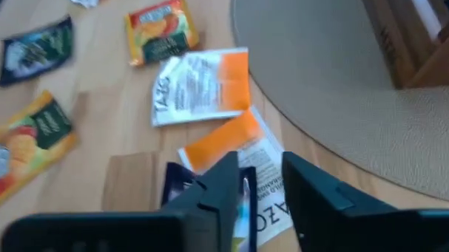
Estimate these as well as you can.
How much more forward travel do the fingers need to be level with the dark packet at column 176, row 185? 40 millimeters
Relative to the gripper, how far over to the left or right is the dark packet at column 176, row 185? 55 millimeters left
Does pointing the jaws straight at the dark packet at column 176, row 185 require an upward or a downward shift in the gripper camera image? Down
